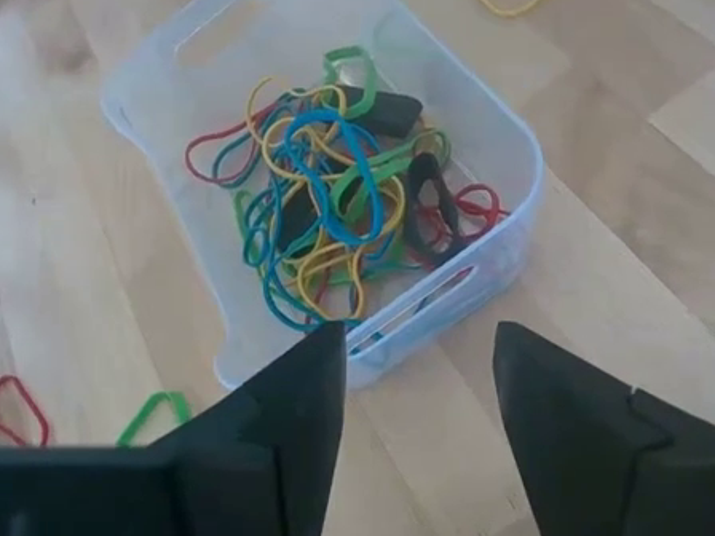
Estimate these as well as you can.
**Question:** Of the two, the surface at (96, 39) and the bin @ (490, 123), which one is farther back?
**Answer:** the surface at (96, 39)

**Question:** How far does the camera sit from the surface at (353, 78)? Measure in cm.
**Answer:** approx. 30.9 cm

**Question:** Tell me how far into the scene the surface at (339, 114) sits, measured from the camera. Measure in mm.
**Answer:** approx. 257 mm

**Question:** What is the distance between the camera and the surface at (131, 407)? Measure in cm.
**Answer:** approx. 29.0 cm

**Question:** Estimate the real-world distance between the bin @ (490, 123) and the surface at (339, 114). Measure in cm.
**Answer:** approx. 7.9 cm

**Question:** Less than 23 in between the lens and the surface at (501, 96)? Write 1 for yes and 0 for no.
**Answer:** 1

